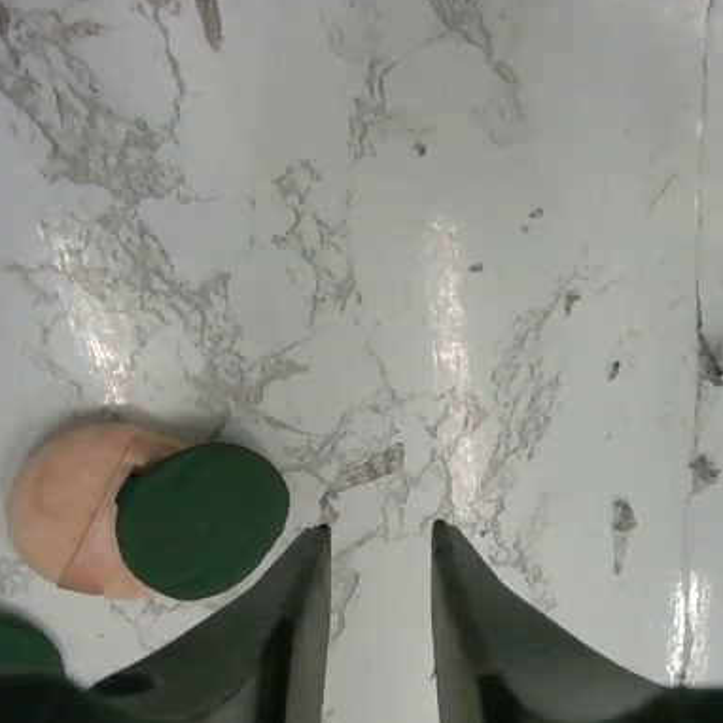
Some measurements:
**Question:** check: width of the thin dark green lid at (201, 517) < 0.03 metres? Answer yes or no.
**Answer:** No

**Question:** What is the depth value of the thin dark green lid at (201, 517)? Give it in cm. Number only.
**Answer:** 22.0

